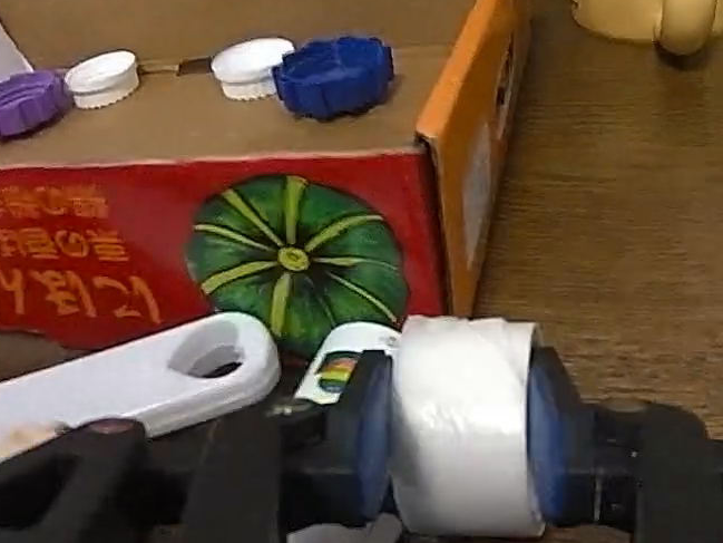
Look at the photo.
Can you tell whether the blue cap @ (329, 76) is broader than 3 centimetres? Yep
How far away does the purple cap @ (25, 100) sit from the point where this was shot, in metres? 0.387 metres
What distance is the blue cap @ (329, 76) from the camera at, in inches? 14.1 inches
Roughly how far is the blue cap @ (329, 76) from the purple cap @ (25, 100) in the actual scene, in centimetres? 17.0 centimetres
